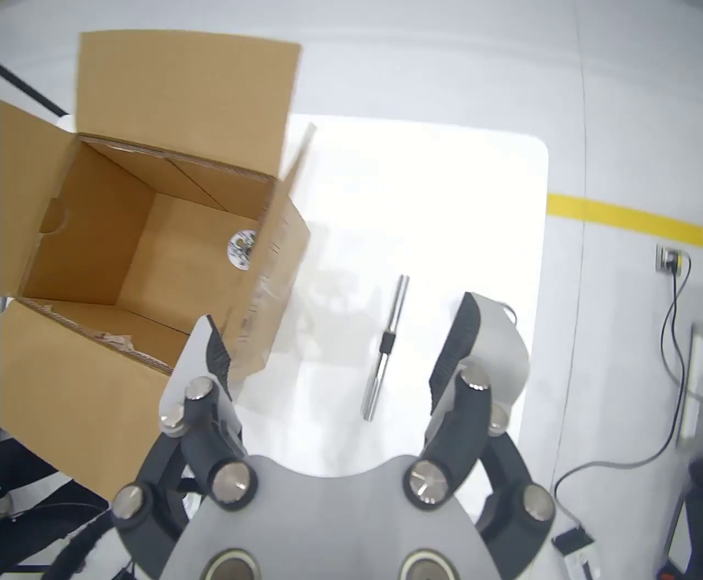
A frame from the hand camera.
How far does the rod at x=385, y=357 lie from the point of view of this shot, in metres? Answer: 0.40 m
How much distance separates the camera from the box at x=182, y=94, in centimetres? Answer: 27 cm
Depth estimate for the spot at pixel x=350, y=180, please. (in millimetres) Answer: 442 mm
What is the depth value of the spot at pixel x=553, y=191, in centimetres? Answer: 103 cm
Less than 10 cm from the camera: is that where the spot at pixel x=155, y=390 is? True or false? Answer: False
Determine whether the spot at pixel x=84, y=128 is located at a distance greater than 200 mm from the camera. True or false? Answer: True
